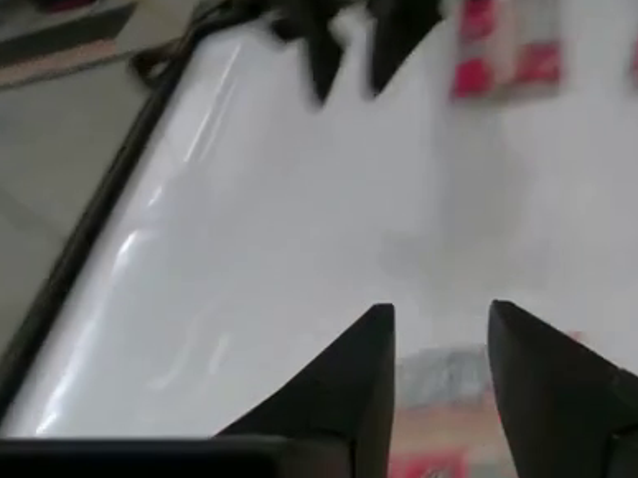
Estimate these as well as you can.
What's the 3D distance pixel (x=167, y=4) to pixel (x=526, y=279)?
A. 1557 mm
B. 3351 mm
B
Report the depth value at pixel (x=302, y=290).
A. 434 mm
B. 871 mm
A
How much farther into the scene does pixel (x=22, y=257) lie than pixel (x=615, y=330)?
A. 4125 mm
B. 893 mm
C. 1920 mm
C
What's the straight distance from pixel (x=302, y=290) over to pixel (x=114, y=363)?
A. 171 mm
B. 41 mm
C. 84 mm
A
